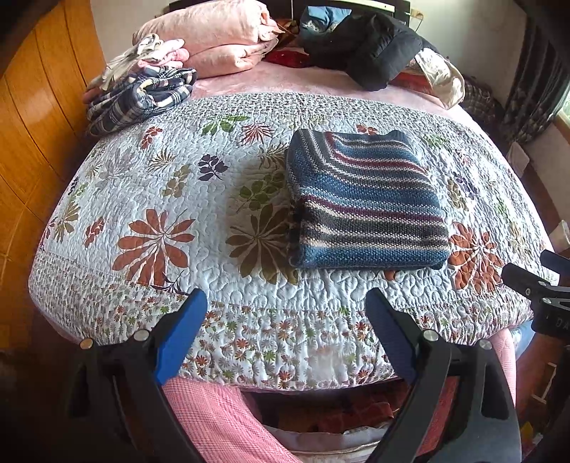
<question>Find the depth of the floral quilt at <149, 185>. Measure in meters. Roughly is fine.</question>
<answer>0.41 meters.</answer>
<question>what depth is the spot at <347, 322> at
Measure in meters. Roughly is fine.</question>
<answer>0.27 meters.</answer>
<question>Give me the depth of the folded striped knit at <363, 203>. Measure in meters. Roughly is fine.</question>
<answer>0.30 meters.</answer>
<question>For the spot at <391, 66> and the spot at <446, 320>, whose distance to the camera is larger?</question>
<answer>The spot at <391, 66>.</answer>
<question>Measure the spot at <465, 149> to the floral quilt at <149, 185>, straight line. Measure in meters. Roughly is fine.</question>
<answer>0.88 meters.</answer>
<question>What's the 3D distance the spot at <391, 66> to the folded striped knit at <363, 203>? Measure in meters. Roughly is fine.</question>
<answer>0.62 meters.</answer>
<question>Could you check if the spot at <201, 368> is closer to the camera than 0.53 meters? True or false?</question>
<answer>True.</answer>
